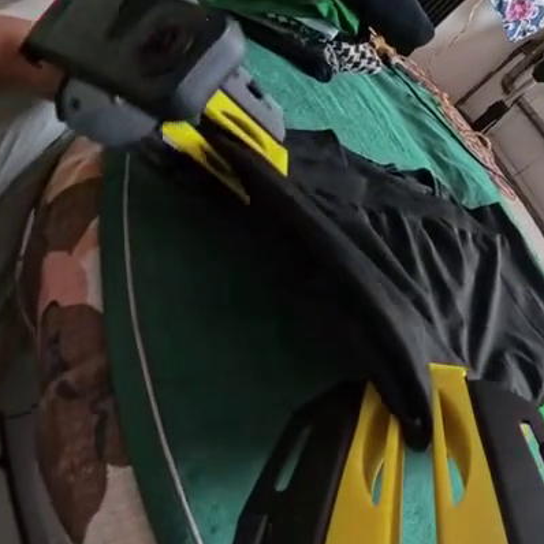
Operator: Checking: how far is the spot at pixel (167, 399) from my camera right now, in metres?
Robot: 0.278
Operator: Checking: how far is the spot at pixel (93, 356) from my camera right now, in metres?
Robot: 0.295
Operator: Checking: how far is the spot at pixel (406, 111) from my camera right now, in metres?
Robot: 1.038
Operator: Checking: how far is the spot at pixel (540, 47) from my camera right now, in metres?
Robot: 1.404
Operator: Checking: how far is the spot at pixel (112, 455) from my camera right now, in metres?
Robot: 0.255
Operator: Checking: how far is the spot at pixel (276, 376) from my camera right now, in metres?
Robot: 0.317
